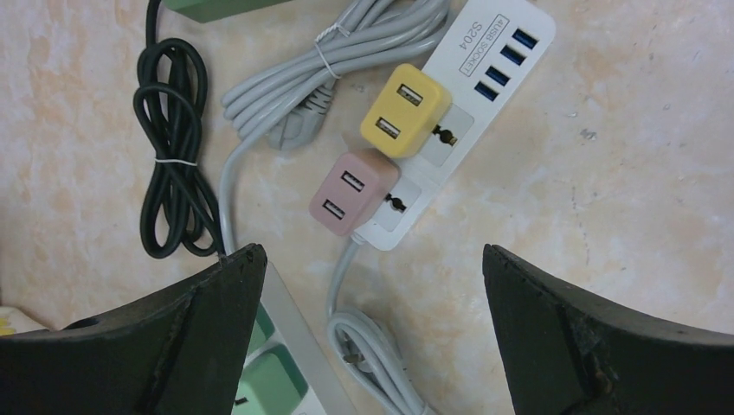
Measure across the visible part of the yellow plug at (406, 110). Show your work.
True span ≈ 3.9 cm
Edge pixels: (380, 149), (429, 77)
Apparent span = √((429 - 380)² + (149 - 77)²) = 87 px
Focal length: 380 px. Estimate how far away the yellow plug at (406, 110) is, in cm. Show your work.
Distance = focal length × true span / apparent span = 380 × 3.9 / 87 = 17.0 cm
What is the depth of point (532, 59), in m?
0.191
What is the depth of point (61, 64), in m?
0.332
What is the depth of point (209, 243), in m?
0.313
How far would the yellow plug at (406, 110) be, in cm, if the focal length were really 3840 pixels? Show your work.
Distance = focal length × true span / apparent span = 3840 × 3.9 / 87 = 172.1 cm
